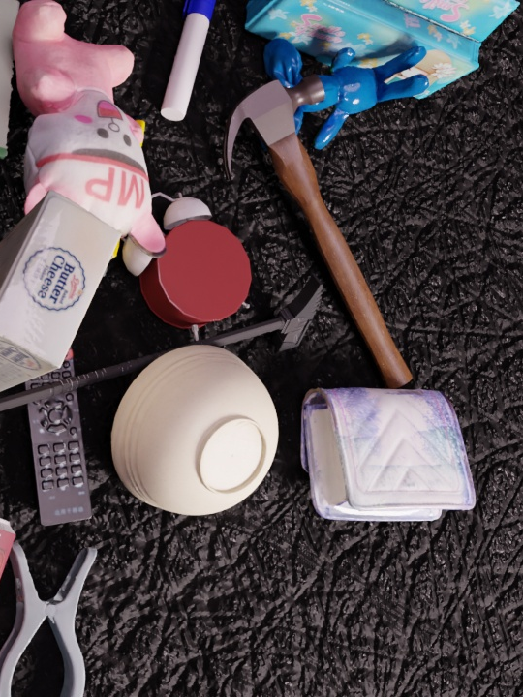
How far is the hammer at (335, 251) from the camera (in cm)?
86.0
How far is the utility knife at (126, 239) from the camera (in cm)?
78.7
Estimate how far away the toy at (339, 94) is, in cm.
87.3
